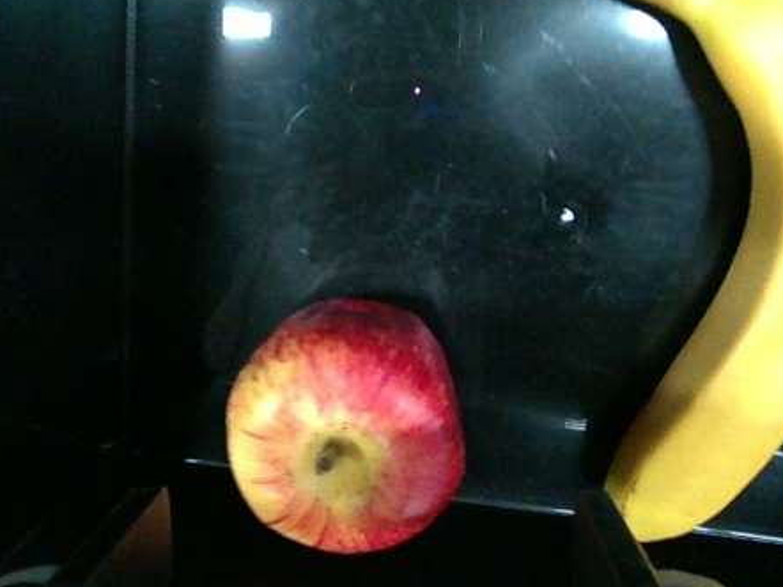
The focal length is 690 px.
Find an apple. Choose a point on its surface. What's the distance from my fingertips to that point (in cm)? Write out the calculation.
Where the fingertips would meet: pixel (371, 528), depth: about 16.4 cm
Apple: pixel (348, 424), depth: about 18.4 cm
Forward = object depth - fingertip depth = 18.4 - 16.4 = 2.0 cm
Right of the fingertips: about -0.8 cm
Down from the fingertips: about -2.0 cm
Straight-line distance = sqrt(forward^2 + right^2 + down^2) = sqrt(2.0^2 + (-0.8)^2 + (-2.0)^2) = 2.9 cm
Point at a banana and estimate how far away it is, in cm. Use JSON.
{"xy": [780, 226], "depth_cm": 19.4}
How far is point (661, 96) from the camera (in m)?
0.219
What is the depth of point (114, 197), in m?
0.230
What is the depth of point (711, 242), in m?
0.229
